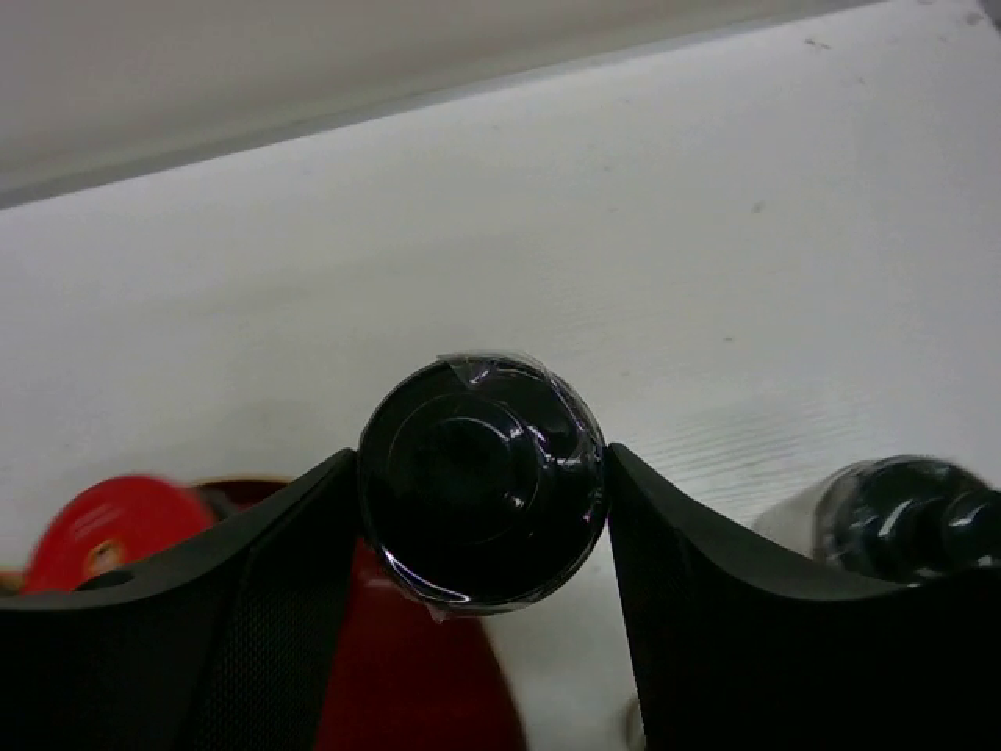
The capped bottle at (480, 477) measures 0.05 metres across.
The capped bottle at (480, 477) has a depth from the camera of 0.13 metres.
